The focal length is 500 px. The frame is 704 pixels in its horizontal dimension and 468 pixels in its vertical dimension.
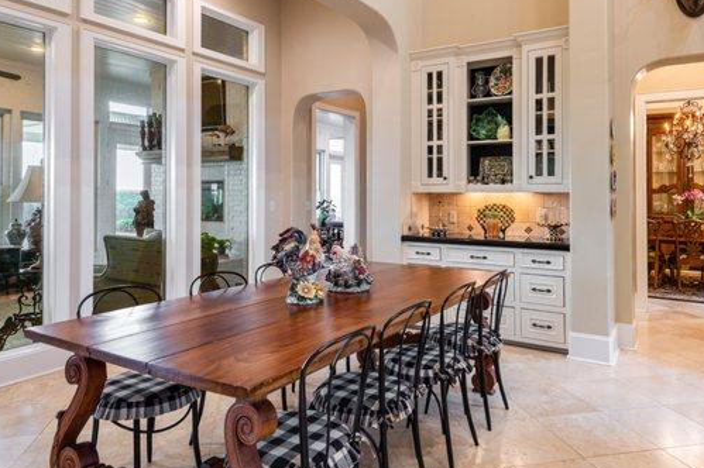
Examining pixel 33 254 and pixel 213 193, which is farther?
pixel 213 193

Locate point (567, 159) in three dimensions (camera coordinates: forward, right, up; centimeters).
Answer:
(418, 184, 63)

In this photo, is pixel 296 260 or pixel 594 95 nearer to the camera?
pixel 296 260

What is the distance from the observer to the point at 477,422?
2.95 meters

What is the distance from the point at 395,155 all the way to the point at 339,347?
321 centimetres

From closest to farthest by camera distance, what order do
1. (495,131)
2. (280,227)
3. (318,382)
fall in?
(318,382)
(495,131)
(280,227)

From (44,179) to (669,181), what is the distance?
7.95 metres

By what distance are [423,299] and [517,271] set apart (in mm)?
1994

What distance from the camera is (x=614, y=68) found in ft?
13.6

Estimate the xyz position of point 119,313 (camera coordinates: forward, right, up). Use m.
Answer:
(2.30, -1.03, -0.35)

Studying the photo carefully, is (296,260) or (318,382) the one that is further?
(318,382)

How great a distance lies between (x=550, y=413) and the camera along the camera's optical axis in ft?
9.97

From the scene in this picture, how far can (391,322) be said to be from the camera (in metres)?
2.03

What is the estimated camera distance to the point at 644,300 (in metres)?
5.64

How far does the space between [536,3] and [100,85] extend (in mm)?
3948

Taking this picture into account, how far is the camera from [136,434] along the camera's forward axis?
2.35m

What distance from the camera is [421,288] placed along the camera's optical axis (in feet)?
9.30

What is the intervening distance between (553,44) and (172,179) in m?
3.68

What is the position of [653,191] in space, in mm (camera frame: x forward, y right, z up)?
(7485, 4641, 661)

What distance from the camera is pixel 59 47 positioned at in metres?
3.92

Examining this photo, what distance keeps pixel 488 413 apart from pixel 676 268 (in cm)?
546

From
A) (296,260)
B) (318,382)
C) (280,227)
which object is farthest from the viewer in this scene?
(280,227)

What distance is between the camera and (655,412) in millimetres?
3035
